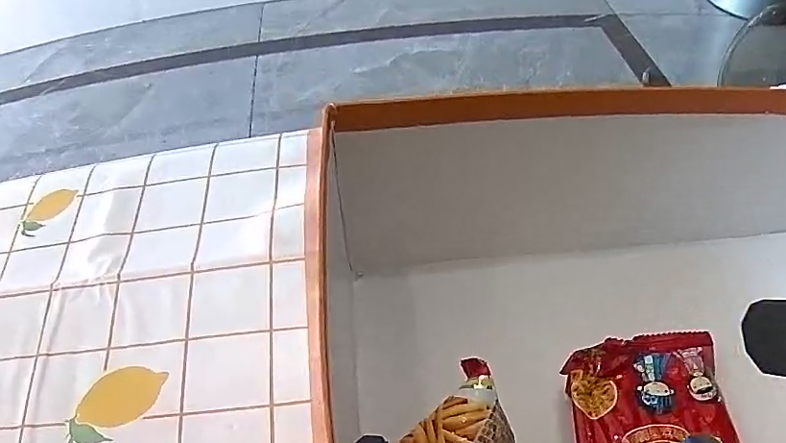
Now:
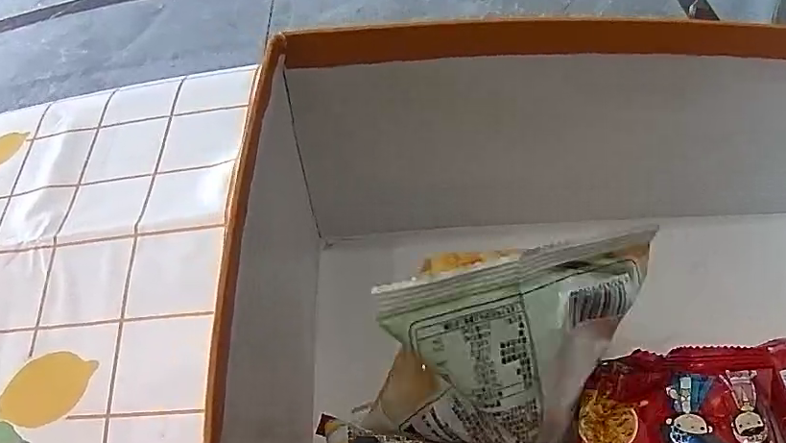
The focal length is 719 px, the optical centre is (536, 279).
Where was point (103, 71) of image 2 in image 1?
[97, 145]
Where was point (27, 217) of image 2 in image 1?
[89, 259]
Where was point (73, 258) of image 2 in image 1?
[137, 292]
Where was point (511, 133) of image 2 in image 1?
[503, 180]
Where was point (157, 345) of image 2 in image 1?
[220, 358]
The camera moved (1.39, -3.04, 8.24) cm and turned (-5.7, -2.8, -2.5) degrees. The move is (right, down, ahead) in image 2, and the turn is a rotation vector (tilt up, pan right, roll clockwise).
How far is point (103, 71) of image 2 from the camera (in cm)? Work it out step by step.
In image 1: (97, 145)
Lens distortion: too large to triangulate
Depth ≈ 103.9 cm
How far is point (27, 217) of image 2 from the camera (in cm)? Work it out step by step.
In image 1: (89, 259)
Lens distortion: too large to triangulate
Depth ≈ 31.8 cm
